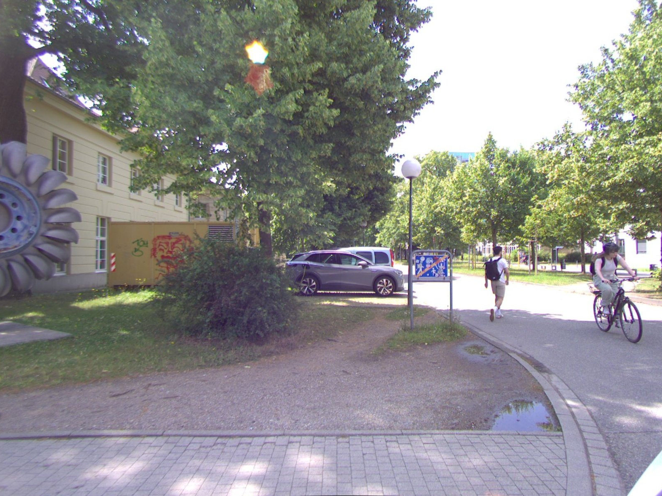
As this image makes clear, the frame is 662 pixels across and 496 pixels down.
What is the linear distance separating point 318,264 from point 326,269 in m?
0.32

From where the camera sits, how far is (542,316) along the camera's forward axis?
9.90 m

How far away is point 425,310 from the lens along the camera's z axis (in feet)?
36.1

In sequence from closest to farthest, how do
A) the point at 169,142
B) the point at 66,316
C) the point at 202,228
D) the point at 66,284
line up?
the point at 169,142, the point at 66,316, the point at 202,228, the point at 66,284

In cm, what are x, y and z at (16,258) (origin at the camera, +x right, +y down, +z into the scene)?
(-512, 16, 696)

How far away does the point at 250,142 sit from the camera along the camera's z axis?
19.6 feet

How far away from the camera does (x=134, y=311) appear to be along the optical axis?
376 inches

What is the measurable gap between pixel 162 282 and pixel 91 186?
16.9m

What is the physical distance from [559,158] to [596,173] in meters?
1.97

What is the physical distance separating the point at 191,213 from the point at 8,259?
10.9ft

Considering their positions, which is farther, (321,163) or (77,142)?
(77,142)

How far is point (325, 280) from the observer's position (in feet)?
48.4

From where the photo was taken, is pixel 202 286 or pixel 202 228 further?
pixel 202 228

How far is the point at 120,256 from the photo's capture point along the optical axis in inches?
655

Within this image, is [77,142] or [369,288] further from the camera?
[77,142]

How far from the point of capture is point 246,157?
6.03m

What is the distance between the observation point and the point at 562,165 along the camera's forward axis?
12842mm

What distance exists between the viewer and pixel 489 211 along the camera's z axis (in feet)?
86.8

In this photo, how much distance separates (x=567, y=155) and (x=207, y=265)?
45.2 ft

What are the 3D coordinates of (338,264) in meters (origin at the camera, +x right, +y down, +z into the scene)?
(0.28, 0.58, 14.84)

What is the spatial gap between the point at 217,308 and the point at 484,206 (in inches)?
823

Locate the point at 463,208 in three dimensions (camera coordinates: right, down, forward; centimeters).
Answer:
(837, -239, 2558)

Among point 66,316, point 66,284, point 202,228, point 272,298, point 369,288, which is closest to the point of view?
point 272,298
